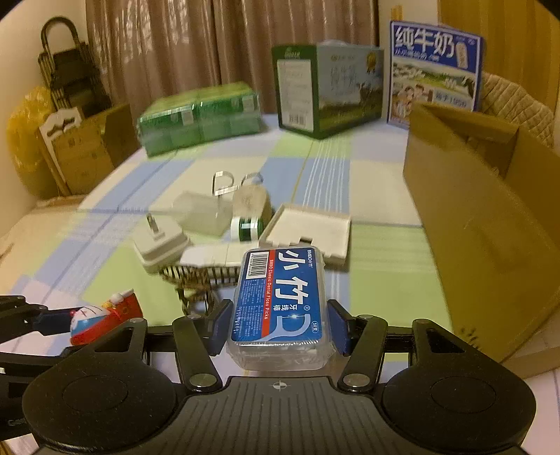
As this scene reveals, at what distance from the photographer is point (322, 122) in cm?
48.5

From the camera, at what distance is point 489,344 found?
124 millimetres

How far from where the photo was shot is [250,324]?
0.119 metres

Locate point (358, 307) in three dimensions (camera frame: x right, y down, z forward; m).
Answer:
(0.070, 0.058, 0.221)

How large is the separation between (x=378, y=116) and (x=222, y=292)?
627 mm

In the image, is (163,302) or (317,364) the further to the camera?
(163,302)

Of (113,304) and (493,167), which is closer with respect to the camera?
(113,304)

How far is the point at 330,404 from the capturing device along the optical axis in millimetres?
49

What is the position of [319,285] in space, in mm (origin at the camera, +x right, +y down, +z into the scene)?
(21, 23, 136)

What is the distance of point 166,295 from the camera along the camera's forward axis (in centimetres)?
24.4

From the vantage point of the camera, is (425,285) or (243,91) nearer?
(425,285)

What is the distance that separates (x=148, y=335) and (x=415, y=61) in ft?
2.199

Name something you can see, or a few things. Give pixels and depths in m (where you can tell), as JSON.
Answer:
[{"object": "green-banded bottle", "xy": [247, 226], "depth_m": 0.277}, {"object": "toy", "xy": [105, 315], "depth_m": 0.146}, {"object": "beige tray", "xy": [308, 231], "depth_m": 0.288}, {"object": "clear box", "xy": [200, 210]}, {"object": "open brown cardboard box", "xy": [490, 224], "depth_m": 0.136}]

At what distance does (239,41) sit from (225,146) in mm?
1102

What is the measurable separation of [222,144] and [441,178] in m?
0.442

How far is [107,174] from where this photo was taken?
3.292 ft

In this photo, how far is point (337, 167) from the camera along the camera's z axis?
1.367 feet

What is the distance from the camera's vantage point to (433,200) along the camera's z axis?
0.253 metres
